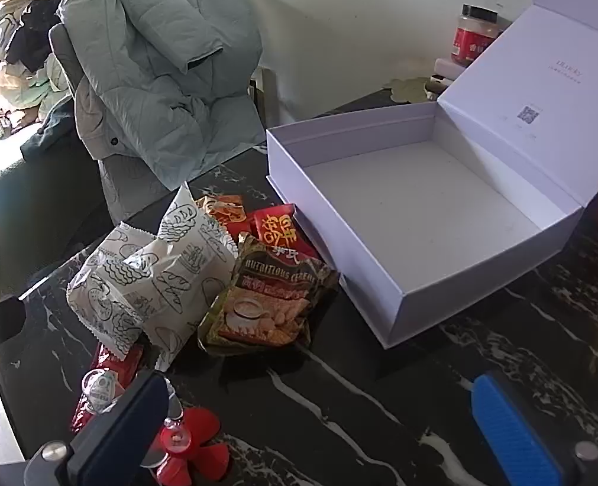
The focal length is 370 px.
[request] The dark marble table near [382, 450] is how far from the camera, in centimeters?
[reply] 18.7
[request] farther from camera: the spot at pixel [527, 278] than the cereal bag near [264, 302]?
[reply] Yep.
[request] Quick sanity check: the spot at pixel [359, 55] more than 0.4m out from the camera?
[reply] Yep.
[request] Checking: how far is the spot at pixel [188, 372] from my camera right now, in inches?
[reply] 9.0
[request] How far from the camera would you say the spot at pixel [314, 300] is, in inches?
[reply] 9.4
